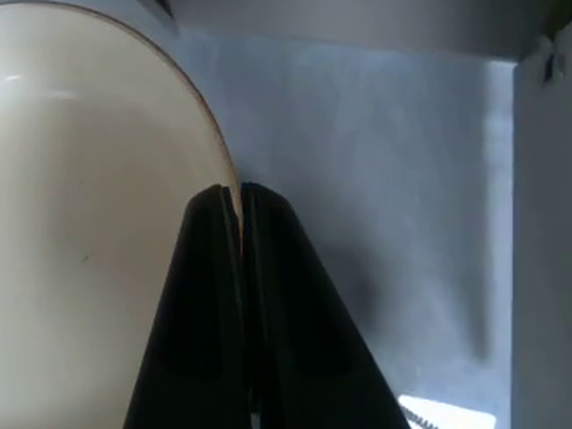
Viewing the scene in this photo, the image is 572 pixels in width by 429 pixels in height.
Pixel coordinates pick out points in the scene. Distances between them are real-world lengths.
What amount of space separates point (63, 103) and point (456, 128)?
0.639 m

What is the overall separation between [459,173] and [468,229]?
6.9 centimetres

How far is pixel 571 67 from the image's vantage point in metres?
0.497

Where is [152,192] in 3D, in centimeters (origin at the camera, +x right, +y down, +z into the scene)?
(-3.8, -0.6, 16.0)

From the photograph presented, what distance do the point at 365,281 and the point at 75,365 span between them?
633 mm

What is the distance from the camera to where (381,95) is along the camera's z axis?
2.470 feet

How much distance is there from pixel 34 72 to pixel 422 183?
0.635m

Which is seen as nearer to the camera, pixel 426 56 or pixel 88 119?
pixel 88 119

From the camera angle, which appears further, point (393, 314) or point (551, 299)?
point (393, 314)

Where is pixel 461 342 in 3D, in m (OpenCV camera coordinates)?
(0.214, 0.161, 0.757)

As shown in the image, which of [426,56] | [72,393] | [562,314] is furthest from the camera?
[426,56]

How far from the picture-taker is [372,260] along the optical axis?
767mm

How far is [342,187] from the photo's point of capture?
0.771m

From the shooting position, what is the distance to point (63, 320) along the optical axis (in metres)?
0.162

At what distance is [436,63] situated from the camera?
71.4 centimetres

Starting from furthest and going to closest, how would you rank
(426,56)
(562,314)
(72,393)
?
(426,56) → (562,314) → (72,393)

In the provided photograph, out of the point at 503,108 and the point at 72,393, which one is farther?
the point at 503,108

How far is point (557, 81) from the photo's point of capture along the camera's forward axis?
524mm

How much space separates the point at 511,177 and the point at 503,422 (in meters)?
0.302

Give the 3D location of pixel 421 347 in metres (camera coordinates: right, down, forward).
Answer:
(0.168, 0.171, 0.764)

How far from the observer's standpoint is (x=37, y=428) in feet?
0.505

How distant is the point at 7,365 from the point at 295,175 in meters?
0.637

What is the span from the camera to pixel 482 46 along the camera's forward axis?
645mm
